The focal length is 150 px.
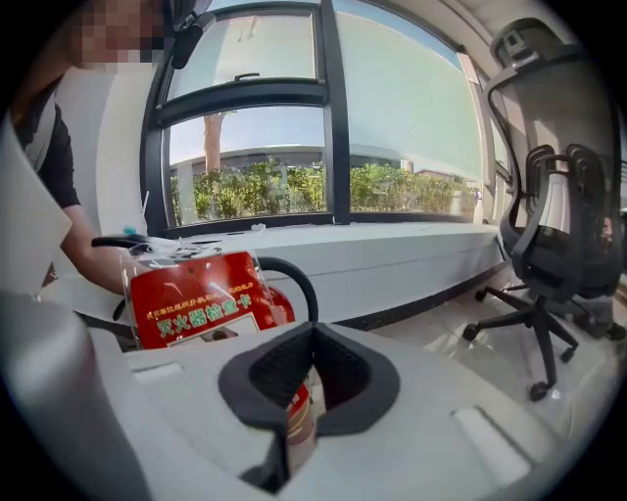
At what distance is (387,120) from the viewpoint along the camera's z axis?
631 mm

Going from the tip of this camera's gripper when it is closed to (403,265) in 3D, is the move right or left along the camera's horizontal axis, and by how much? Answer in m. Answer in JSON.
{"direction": "right", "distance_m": 0.316}

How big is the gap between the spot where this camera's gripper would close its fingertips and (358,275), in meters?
0.38

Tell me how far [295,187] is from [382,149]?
53.4 centimetres

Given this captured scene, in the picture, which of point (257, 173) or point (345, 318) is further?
point (257, 173)

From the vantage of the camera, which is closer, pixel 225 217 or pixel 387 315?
pixel 387 315

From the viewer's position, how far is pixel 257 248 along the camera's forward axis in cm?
37.3

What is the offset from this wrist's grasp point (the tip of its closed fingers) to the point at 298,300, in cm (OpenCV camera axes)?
(-5.2, 9.9, 33.8)

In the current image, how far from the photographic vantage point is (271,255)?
38.4 cm

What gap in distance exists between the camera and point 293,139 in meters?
0.61

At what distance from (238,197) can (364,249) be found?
63.0cm

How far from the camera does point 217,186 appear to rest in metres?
0.62

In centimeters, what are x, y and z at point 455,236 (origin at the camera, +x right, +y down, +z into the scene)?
(61.3, -7.0, 51.7)

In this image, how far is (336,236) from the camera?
470 millimetres

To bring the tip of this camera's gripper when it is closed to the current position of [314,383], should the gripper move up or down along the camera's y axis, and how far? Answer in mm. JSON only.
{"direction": "down", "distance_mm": 345}

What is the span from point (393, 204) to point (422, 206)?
26.1cm

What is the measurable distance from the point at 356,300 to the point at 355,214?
1.367ft

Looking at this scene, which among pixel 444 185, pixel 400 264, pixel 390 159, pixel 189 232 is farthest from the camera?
pixel 444 185

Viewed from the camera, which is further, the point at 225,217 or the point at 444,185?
the point at 444,185

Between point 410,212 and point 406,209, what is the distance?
48mm

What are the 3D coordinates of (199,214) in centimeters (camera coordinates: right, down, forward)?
(-61.3, -19.4, 63.8)

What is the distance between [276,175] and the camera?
655 mm

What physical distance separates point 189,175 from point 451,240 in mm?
1289

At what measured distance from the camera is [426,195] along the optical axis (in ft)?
2.72

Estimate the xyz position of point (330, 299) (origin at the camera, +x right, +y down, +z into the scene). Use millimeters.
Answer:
(43, 157, 467)

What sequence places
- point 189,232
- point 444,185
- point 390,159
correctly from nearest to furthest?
point 189,232 < point 390,159 < point 444,185

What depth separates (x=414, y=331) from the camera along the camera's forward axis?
0.51 m
